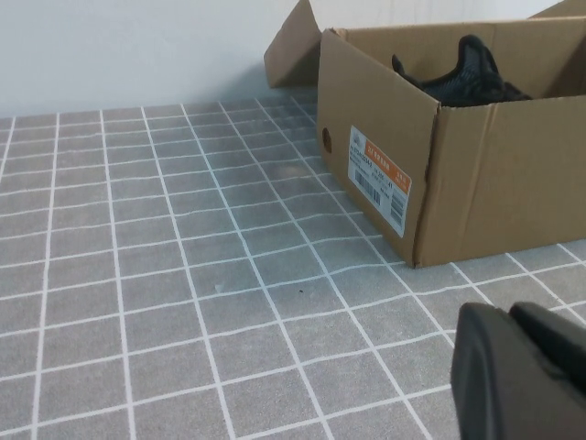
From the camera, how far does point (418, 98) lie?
0.37 metres

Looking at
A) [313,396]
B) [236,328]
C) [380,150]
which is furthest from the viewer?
[380,150]

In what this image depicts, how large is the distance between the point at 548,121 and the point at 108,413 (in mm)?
323

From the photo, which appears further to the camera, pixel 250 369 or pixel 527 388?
pixel 250 369

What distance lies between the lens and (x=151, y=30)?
63.7 cm

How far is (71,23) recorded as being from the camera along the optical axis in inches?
23.92

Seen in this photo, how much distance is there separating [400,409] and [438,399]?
23mm

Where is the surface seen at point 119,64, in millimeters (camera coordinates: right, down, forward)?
(-197, -193, 646)

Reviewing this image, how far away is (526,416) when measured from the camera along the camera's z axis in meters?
0.07

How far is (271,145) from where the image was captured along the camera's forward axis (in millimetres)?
603

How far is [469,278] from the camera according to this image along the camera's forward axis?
40.7 cm

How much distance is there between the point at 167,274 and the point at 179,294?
2.6 cm

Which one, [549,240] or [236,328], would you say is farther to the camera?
[549,240]

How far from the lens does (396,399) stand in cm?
31.0

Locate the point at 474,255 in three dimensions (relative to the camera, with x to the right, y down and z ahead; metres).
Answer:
(0.140, 0.018, 0.423)

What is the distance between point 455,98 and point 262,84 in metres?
0.29

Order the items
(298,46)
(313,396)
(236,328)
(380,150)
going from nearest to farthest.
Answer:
1. (313,396)
2. (236,328)
3. (380,150)
4. (298,46)

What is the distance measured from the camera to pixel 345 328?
358 mm

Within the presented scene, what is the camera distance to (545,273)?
416 millimetres

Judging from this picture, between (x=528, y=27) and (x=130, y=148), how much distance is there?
42.1cm

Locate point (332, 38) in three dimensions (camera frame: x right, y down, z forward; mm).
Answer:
(38, -172, 496)

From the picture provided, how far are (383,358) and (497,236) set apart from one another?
14.7cm
